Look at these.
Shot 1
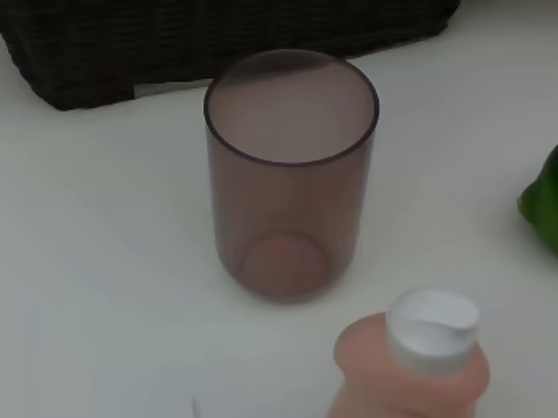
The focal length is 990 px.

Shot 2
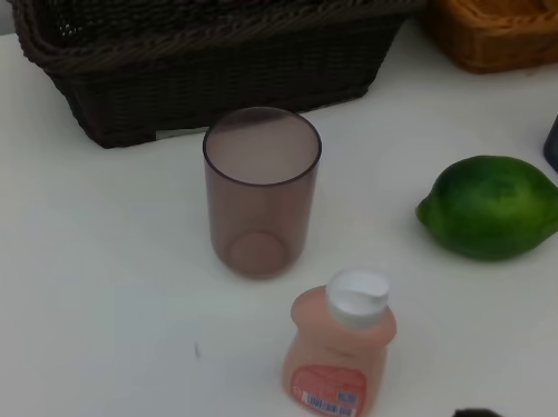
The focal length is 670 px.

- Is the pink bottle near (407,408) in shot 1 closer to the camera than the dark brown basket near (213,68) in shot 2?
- yes
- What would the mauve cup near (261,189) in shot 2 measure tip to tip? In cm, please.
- 11.4 cm
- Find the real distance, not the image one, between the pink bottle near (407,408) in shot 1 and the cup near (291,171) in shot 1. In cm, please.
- 10.0 cm
